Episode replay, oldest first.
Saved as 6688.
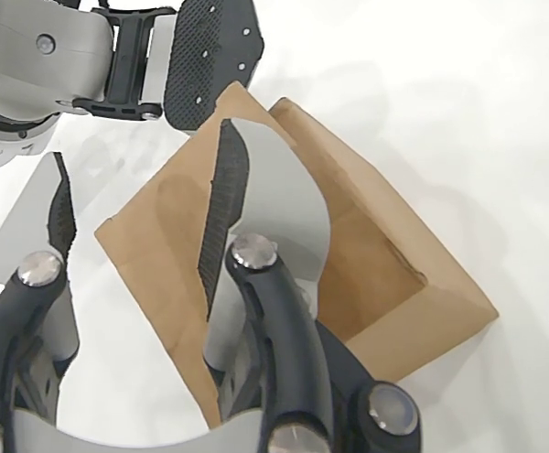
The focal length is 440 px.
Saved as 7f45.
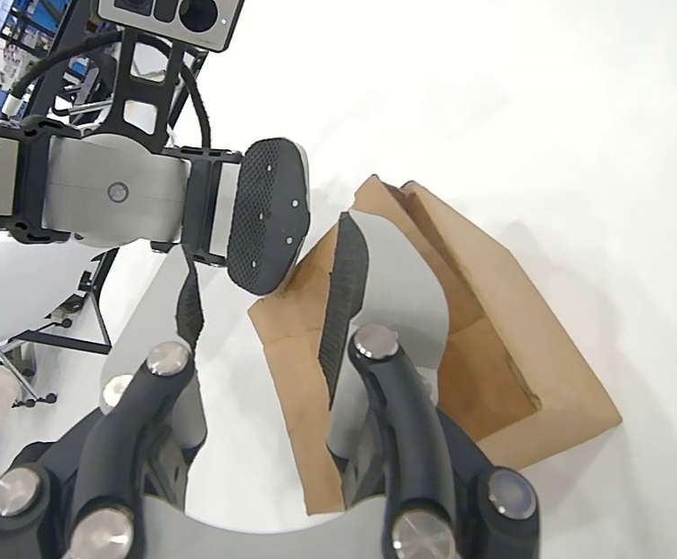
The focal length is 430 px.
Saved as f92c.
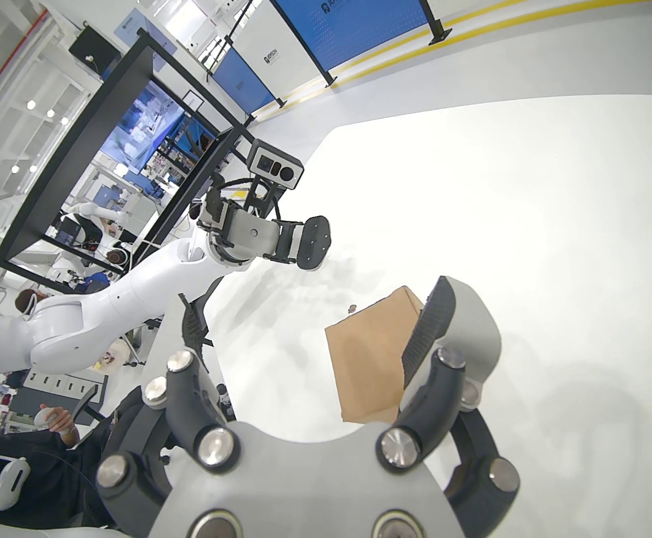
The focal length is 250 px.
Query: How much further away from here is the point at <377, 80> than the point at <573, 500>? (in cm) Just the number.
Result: 141.2
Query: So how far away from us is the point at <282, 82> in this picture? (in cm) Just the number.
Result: 232.1
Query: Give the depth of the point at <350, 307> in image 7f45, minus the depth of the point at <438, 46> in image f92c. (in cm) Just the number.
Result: -121.8
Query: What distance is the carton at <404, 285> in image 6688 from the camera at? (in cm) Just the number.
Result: 14.3
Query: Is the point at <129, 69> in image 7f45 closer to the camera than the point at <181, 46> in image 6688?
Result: no
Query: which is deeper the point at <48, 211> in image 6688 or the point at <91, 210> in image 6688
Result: point at <91, 210> in image 6688
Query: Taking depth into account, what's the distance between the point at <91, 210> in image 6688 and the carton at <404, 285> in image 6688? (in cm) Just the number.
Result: 28.0
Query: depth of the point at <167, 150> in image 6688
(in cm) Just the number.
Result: 31.8
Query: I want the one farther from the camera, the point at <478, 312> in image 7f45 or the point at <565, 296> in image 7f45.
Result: point at <565, 296> in image 7f45
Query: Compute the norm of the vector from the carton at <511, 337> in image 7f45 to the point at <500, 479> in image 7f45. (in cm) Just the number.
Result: 6.2
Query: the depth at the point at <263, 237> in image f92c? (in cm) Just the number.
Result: 28.5
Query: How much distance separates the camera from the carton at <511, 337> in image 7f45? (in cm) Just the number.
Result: 13.2
